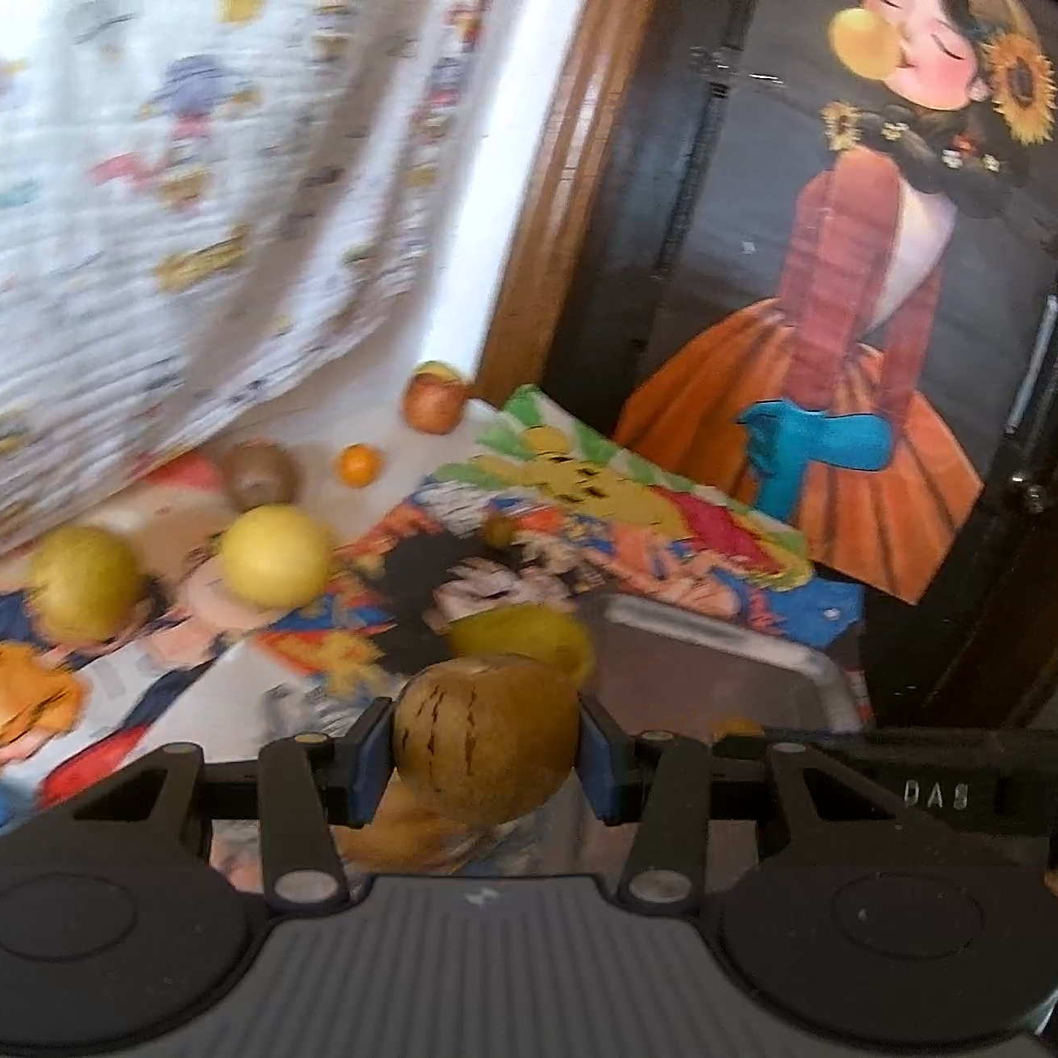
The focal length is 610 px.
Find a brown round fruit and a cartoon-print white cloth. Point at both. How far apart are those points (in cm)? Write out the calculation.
Brown round fruit: at (485, 732), depth ≈ 12.4 cm
Cartoon-print white cloth: at (105, 225), depth ≈ 19.5 cm
Gap in the image plane ≈ 24.7 cm
Depth gap = 19.5 - 12.4 = 7.1 cm
Total distance = √(gap in the image plane² + depth gap²) = √(24.7² + 7.1²) = 25.7 cm
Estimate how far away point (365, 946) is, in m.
0.050
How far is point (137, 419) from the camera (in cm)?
27.8
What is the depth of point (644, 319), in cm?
79.3
